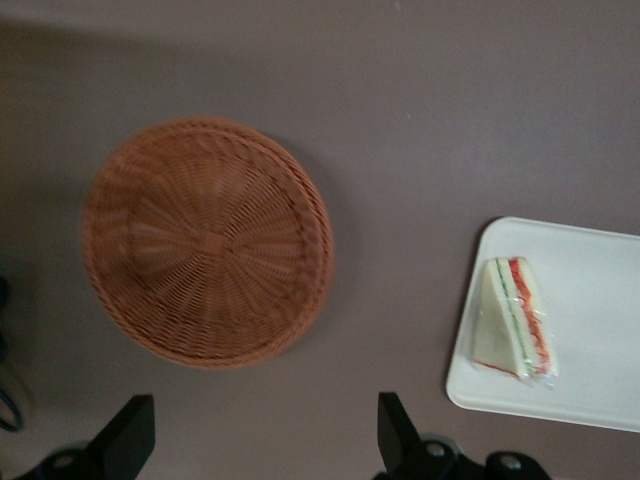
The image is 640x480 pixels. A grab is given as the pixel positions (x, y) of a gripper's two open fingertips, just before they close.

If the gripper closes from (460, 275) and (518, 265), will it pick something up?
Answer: No

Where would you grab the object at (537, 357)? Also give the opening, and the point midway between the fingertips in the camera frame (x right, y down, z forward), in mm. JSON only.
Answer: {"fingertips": [[491, 353], [556, 331]], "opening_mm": 71, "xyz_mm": [216, 104, 413]}

